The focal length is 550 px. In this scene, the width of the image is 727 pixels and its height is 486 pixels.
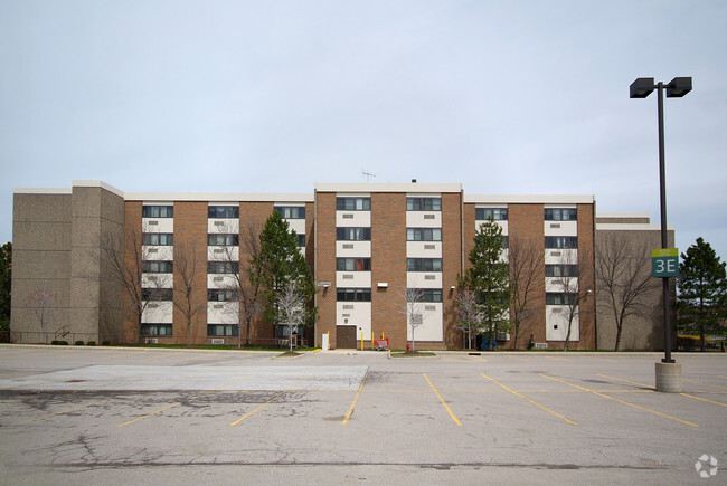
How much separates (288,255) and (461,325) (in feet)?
50.6

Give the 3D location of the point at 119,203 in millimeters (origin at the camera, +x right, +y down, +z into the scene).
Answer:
(-21685, -3474, 48969)

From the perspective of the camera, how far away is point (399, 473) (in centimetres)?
873

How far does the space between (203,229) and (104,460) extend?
41975 millimetres

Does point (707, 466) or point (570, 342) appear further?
point (570, 342)

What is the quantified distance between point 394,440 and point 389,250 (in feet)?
119

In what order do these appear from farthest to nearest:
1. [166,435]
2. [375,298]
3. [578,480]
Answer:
[375,298] > [166,435] > [578,480]

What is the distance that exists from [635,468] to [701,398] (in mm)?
10004

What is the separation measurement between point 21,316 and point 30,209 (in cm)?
892

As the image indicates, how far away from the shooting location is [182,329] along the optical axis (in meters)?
49.3

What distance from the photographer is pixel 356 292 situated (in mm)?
46938

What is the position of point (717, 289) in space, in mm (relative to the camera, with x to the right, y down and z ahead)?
(29888, 3966, 46594)

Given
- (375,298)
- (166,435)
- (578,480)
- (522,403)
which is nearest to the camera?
(578,480)

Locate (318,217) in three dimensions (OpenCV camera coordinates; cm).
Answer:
(-388, -221, 4731)

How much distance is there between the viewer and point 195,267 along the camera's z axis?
4931cm

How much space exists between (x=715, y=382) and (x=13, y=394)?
978 inches

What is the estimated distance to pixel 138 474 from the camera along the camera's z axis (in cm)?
866

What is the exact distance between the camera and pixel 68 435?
1156cm

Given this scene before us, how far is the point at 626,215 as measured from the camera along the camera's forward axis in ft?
182

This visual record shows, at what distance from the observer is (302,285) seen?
147 feet

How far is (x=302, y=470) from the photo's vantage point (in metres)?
8.82

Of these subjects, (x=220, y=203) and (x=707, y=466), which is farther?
(x=220, y=203)

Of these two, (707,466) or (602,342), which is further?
(602,342)
